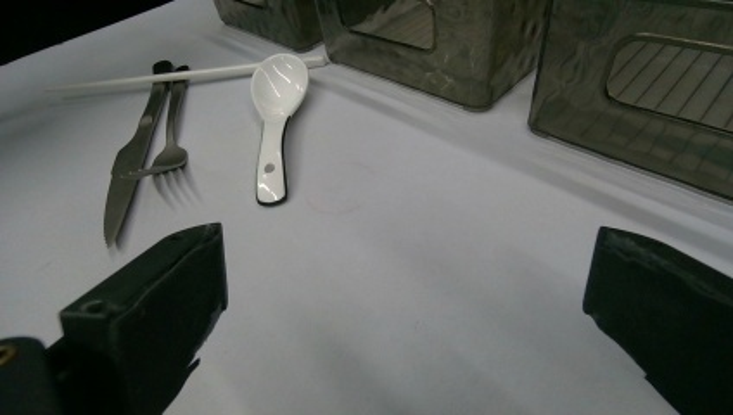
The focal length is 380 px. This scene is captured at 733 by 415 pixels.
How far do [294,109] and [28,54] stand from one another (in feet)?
1.454

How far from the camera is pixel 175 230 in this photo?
0.666 feet

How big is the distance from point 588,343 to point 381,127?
15.8 cm

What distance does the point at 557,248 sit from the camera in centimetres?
15.6

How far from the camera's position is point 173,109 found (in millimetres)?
291

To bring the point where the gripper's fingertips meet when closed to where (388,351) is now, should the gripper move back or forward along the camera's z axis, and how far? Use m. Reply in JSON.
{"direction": "forward", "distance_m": 0.027}

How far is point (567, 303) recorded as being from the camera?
0.139 metres

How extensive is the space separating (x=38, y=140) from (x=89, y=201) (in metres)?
0.120

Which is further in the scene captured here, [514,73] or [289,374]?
[514,73]

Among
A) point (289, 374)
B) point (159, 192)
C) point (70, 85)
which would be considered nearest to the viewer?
point (289, 374)

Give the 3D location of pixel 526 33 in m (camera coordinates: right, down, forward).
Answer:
(0.096, -0.104, 0.223)

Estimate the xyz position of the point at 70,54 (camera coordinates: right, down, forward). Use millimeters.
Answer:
(-336, -174, 423)

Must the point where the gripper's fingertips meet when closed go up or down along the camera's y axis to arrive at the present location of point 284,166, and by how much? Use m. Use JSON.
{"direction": "up", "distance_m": 0.029}

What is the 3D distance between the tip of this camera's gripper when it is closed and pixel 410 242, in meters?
0.061

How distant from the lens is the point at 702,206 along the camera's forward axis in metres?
0.157

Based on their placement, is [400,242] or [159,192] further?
[159,192]

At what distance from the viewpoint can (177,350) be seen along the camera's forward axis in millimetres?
70

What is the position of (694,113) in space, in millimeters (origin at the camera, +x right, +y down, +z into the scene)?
(175, -50, 200)

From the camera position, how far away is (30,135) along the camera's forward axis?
1.009ft

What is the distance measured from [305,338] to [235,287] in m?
0.044

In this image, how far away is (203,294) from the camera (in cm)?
7.8

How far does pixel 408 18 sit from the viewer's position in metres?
0.340

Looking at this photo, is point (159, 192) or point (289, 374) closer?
point (289, 374)

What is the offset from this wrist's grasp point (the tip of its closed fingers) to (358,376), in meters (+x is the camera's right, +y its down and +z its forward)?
(-0.011, 0.054, 0.023)

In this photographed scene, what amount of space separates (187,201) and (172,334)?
16.7 centimetres

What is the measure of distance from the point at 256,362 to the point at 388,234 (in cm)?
7.8

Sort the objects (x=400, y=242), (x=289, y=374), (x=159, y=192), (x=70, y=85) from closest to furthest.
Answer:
(x=289, y=374)
(x=400, y=242)
(x=159, y=192)
(x=70, y=85)
